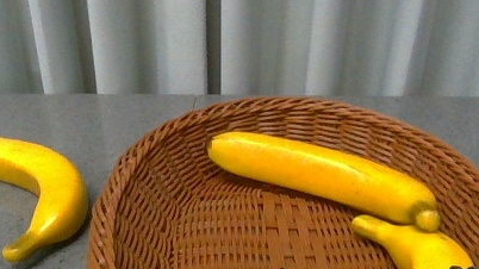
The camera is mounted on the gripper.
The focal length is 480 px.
How far does the camera sit from the bent banana near (348, 179)? Roughly is fine.
around 36 cm
real length of the bent banana near (348, 179)? Roughly is fine.
around 18 cm
Planning a pinch grasp on the bent banana near (348, 179): how wide is it? Roughly is fine.
around 4 cm
